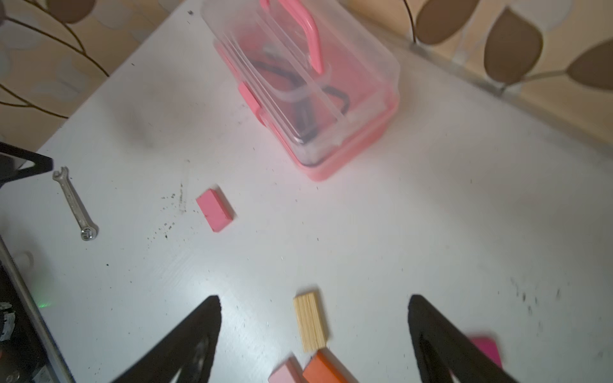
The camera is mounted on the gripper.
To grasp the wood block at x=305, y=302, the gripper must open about three centimetres.
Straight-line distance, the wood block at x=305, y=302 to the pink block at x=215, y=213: eighteen centimetres.
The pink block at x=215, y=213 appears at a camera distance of thirty-three centimetres.
